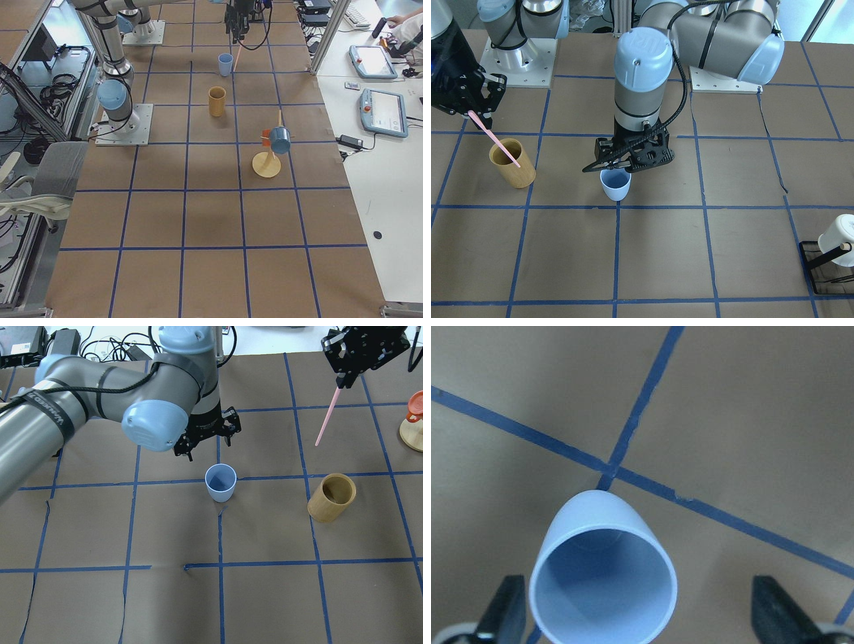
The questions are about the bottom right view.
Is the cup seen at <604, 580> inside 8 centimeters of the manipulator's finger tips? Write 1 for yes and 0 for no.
0
